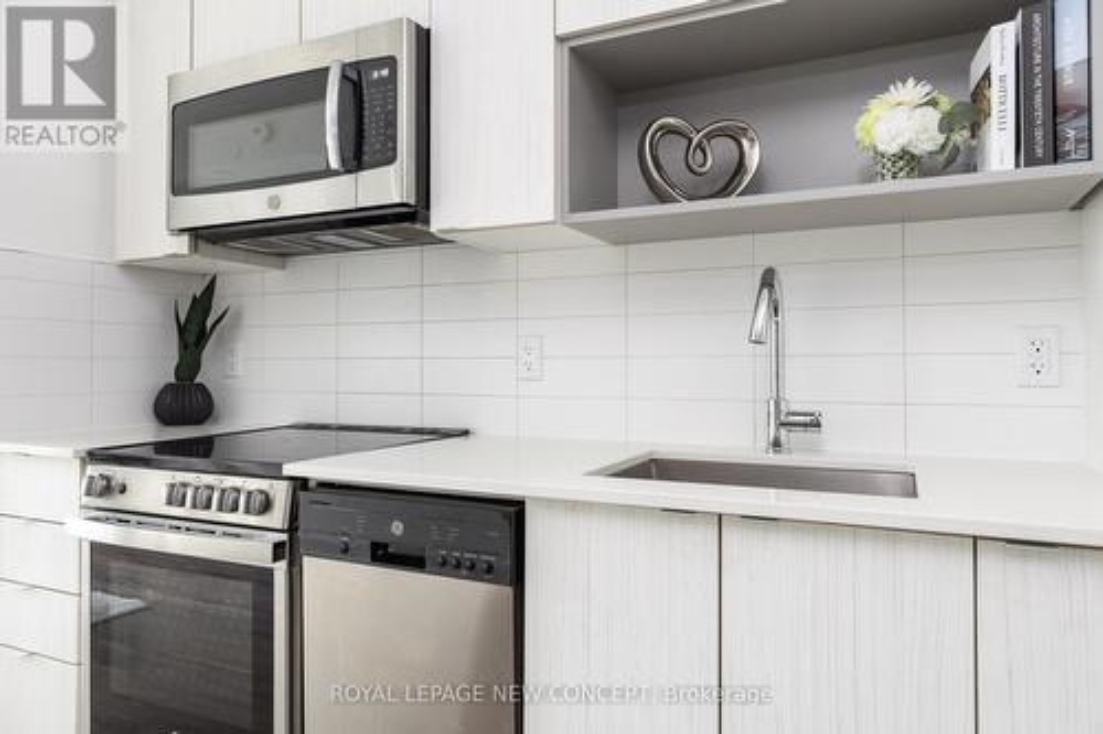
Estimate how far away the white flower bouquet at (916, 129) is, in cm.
130.8
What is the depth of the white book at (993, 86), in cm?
120.0
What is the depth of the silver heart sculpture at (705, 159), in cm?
157.2
